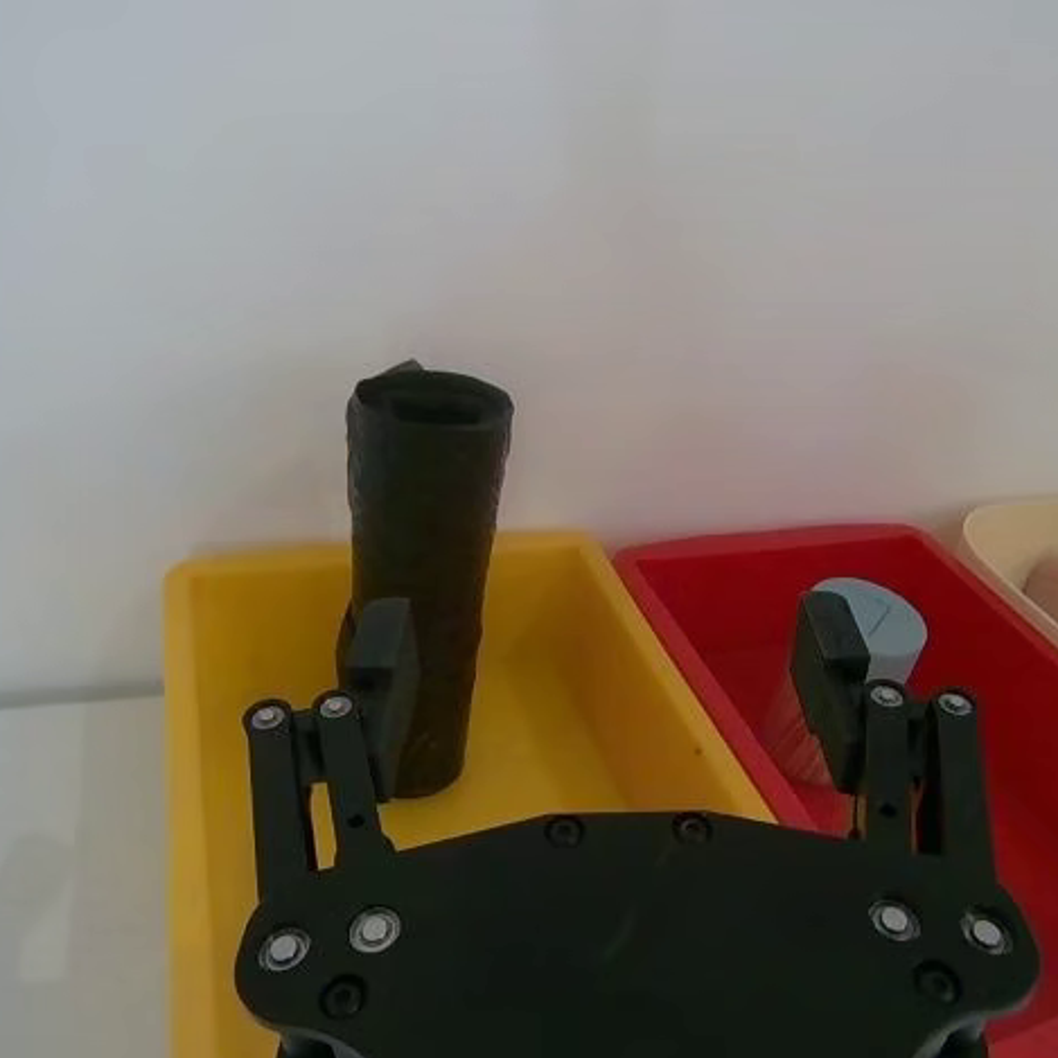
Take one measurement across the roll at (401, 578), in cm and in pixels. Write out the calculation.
Real size ≈ 4.6 cm
Endpoints: (353, 572), (483, 590)
Size in the image = √((483 - 353)² + (590 - 572)²) = 131 px
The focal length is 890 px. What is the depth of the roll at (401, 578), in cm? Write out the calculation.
Distance = focal length × real size / size in the image = 890 × 4.6 / 131 = 31.3 cm
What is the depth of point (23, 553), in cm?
35.7
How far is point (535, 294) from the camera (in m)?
0.35
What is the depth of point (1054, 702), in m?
0.41
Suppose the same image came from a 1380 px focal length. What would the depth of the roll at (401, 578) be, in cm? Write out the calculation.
Distance = focal length × real size / size in the image = 1380 × 4.6 / 131 = 48.5 cm
